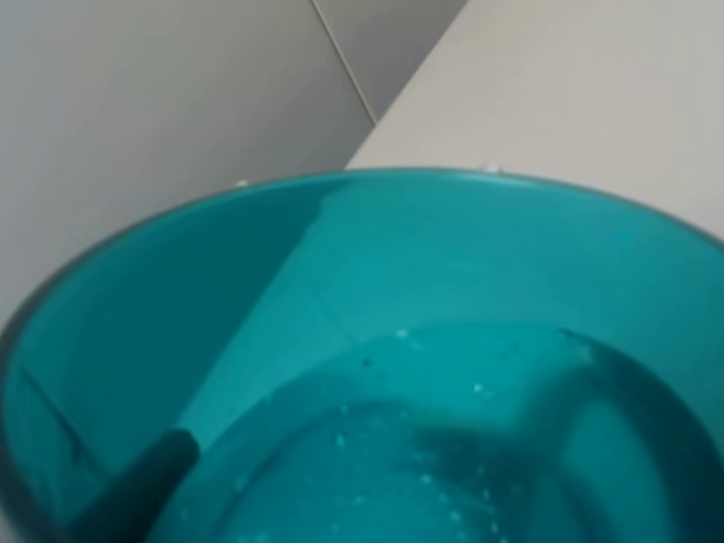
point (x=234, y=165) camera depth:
550 millimetres
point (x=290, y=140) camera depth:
585 millimetres
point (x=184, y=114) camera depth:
511 millimetres
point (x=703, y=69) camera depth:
423 millimetres
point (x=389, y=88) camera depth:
658 millimetres
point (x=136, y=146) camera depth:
487 millimetres
